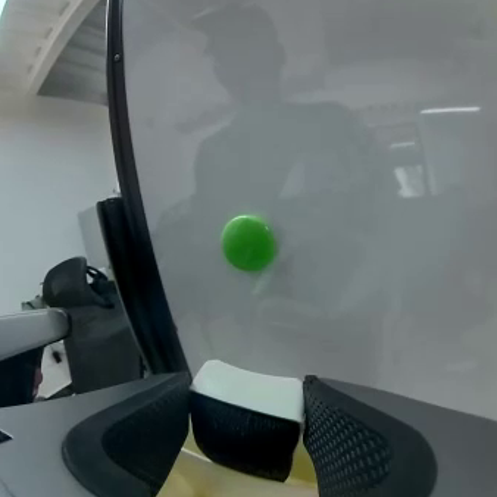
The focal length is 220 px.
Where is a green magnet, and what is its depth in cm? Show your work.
Location: (249, 244)
Edge pixels: (249, 215), (249, 271)
Apparent size = 271 - 215 = 56 px
True size ~ 3.5 cm
Distance from the camera = focal length * true size / apparent size = 220 * 3.5 / 56 = 13.8 cm
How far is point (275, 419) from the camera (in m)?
0.08
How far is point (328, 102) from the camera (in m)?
0.10
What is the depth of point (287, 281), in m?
0.14
